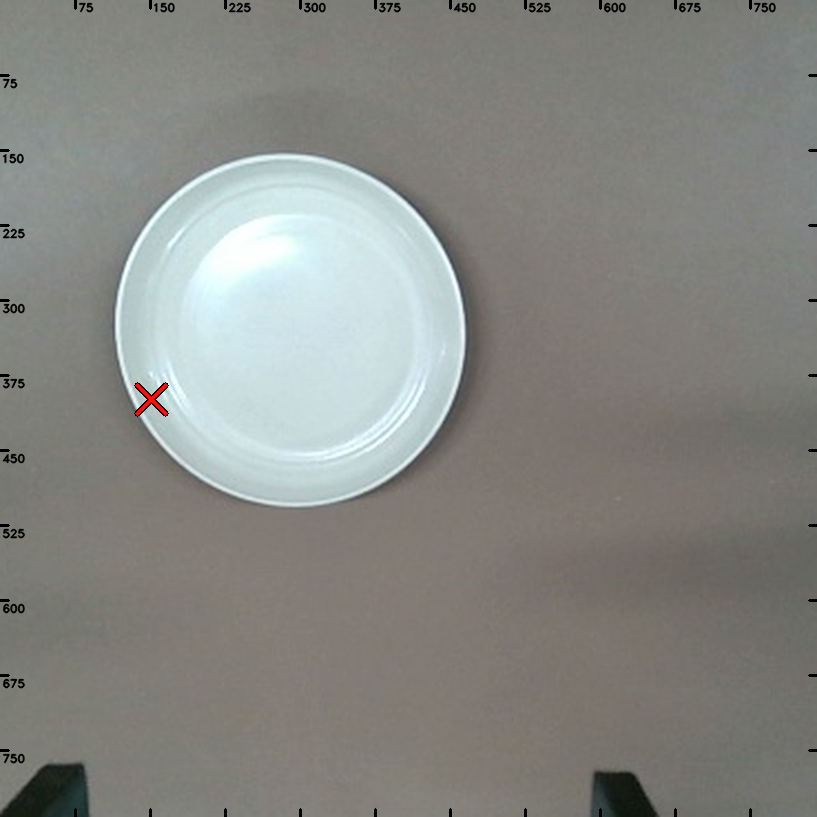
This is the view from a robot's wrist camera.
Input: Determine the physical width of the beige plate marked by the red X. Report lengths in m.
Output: About 0.200 m.
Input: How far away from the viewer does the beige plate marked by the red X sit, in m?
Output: About 0.504 m.
